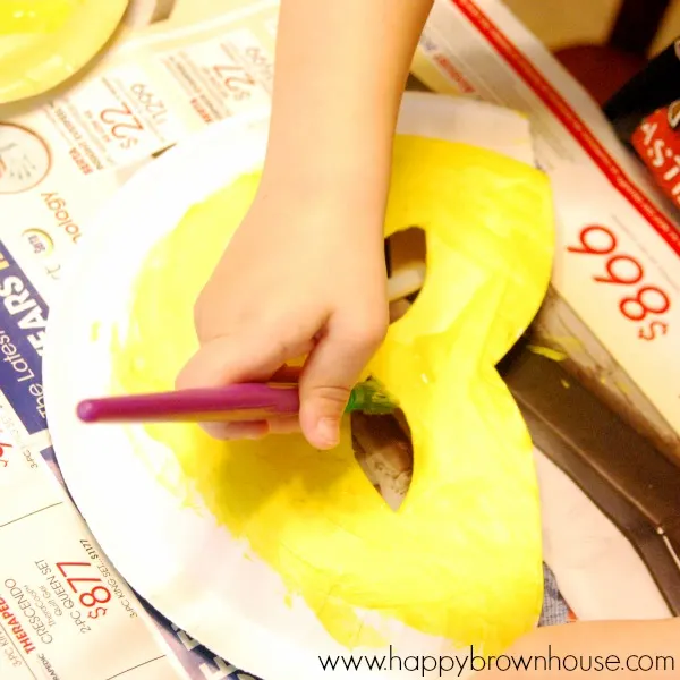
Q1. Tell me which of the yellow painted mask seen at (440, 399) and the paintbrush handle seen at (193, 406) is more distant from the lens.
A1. The more distant is the yellow painted mask.

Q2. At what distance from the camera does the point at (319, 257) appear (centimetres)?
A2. Depth: 46.3 cm.

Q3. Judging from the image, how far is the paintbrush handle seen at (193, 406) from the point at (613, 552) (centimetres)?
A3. Somewhere around 20.4 cm.

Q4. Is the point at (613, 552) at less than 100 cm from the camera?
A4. Yes.

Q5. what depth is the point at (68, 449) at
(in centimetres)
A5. Looks like 50.1 cm.

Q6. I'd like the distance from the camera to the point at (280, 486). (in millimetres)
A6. It's about 499 mm away.

